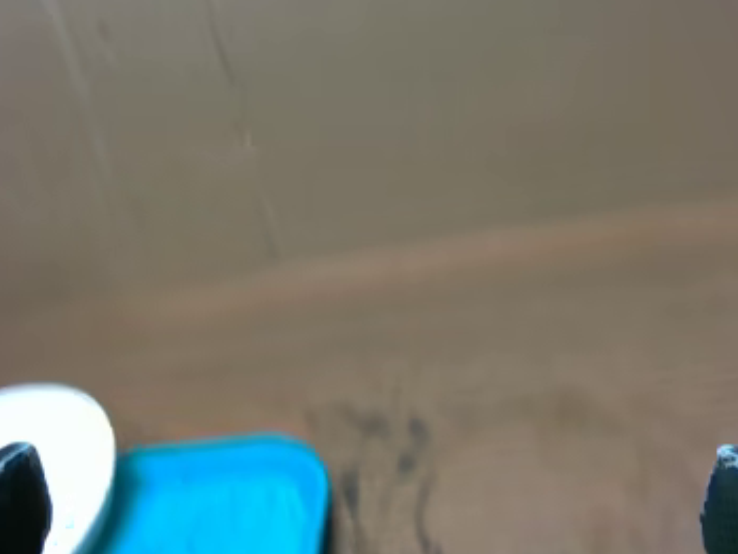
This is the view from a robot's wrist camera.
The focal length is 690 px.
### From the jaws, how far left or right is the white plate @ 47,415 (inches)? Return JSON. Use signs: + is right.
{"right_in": -8.1}

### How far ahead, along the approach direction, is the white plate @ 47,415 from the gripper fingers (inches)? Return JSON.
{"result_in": 10.6}

